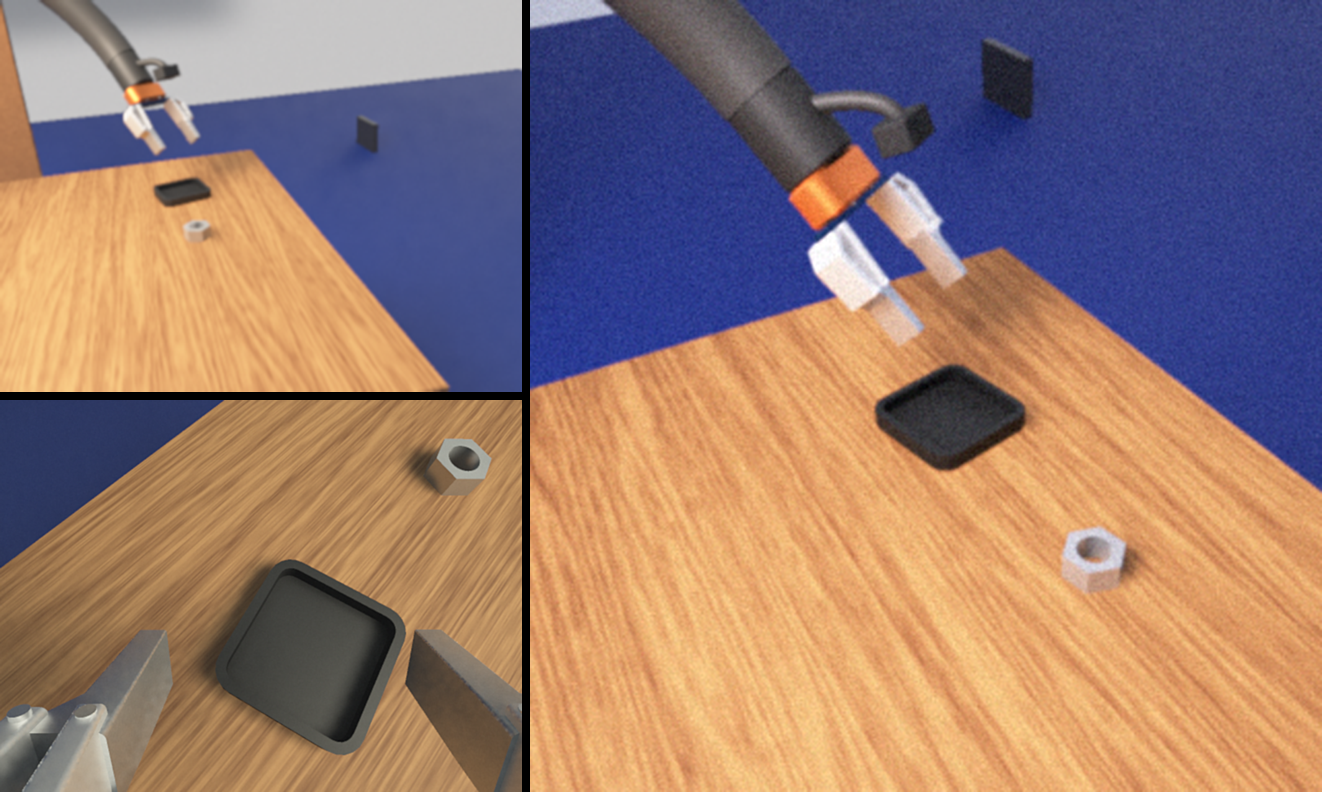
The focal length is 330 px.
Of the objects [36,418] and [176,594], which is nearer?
[176,594]

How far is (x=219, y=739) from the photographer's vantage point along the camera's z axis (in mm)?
197

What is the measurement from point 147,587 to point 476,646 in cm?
22.9

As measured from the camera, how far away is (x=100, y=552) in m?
0.233

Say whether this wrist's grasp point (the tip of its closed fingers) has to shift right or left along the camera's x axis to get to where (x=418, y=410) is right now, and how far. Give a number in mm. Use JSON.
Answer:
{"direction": "right", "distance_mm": 132}

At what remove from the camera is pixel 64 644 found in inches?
8.29

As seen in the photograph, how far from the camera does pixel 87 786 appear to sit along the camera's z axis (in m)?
0.065

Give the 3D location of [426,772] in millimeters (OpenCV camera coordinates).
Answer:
(99, 105, 197)

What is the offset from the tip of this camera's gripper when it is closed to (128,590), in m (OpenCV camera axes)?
(-0.101, -0.027, 0.103)

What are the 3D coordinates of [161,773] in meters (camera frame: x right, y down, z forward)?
(-0.057, 0.102, 0.189)

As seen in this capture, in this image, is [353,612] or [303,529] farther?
[303,529]

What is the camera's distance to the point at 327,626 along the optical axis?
221mm

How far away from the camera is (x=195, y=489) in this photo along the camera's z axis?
0.256 m

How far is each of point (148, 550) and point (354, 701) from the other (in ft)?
0.566

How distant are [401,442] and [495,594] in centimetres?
14.6

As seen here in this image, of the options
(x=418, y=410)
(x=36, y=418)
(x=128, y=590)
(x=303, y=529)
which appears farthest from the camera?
(x=36, y=418)

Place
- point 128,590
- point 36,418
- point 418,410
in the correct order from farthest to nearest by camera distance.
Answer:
1. point 36,418
2. point 418,410
3. point 128,590

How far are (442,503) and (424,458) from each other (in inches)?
1.78

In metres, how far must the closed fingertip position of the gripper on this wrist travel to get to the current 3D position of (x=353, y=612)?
0.116

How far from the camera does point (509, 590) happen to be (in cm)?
24.1

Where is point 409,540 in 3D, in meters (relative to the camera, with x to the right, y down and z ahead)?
(0.113, -0.043, 0.251)

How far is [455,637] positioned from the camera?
22.6 cm

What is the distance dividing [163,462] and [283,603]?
0.493 feet

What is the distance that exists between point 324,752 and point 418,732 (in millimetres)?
61

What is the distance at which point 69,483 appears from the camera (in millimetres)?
1145

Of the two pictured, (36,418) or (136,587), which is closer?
(136,587)
